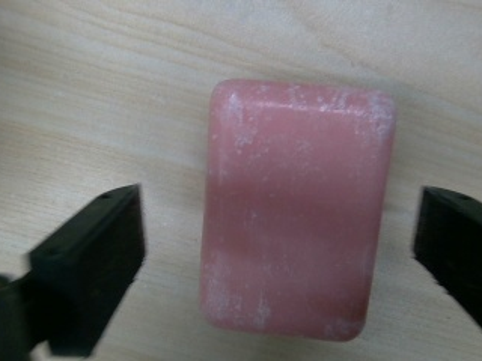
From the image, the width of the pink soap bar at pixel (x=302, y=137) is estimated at 0.049 metres.
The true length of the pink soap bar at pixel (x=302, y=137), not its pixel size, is 0.073 metres.
